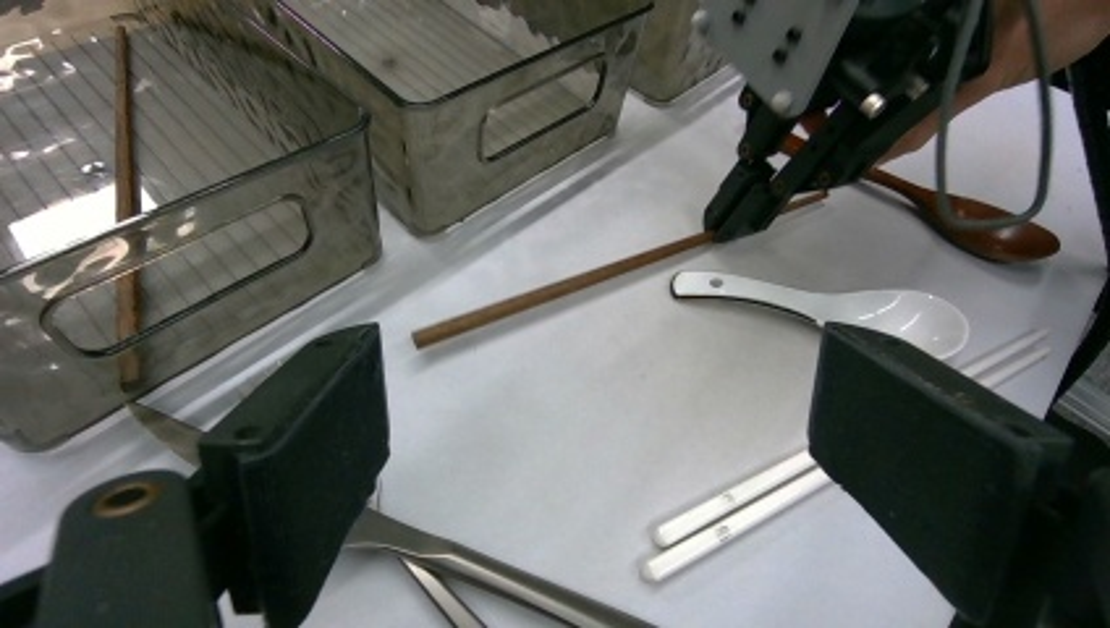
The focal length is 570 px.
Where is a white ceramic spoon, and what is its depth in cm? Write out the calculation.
Position in the image: (912, 315)
Edge pixels: (702, 272), (967, 333)
Size in the image = √((967 − 702)² + (333 − 272)²) = 272 px
Actual size ≈ 12.2 cm
Depth = focal length × actual size ÷ size in the image = 570 × 12.2 ÷ 272 = 25.6 cm
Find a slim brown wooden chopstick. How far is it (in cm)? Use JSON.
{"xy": [488, 315], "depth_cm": 24.8}
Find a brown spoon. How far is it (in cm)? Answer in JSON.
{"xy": [1022, 242], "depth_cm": 31.1}
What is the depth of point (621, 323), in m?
0.263
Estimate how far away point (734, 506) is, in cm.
21.9
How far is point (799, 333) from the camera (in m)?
0.274
